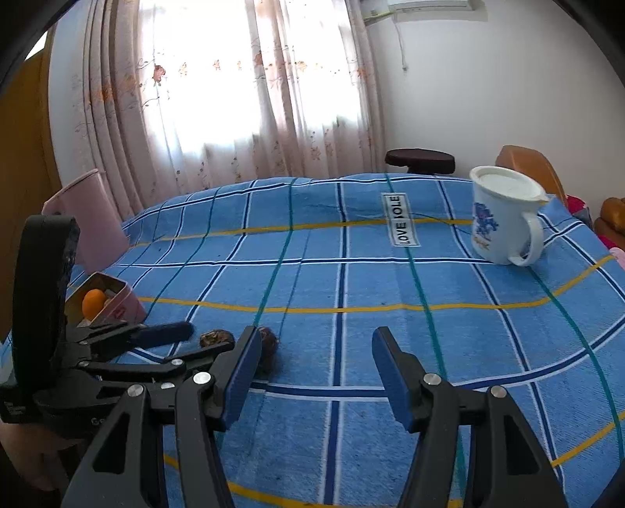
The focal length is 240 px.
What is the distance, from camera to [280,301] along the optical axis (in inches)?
9.01

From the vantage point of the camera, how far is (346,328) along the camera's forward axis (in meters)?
0.188

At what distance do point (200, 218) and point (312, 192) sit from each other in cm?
21.4

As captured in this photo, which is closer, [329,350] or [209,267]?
[329,350]

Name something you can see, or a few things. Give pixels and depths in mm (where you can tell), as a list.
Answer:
- dark stool (420, 158): 1590 mm
- pink jug (93, 223)
- white mug (504, 219): 190 mm

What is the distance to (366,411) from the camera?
0.128 m

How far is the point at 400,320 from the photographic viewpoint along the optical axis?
0.605ft

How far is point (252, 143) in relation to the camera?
4.062 ft

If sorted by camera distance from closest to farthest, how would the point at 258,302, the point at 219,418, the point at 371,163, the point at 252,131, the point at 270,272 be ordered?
the point at 219,418, the point at 258,302, the point at 270,272, the point at 252,131, the point at 371,163

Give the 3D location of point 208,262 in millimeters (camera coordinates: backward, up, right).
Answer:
(-314, 10, -149)

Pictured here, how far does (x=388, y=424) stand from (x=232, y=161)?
1342 mm

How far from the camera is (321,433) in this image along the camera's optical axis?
0.396 ft

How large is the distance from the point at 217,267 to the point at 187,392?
0.251 metres

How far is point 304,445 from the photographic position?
11.6 cm

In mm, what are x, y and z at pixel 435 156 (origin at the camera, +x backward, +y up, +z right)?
(-1616, 912, 976)

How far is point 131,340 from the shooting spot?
0.468 feet

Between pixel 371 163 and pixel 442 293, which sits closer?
pixel 442 293

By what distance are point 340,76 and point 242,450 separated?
2211 millimetres
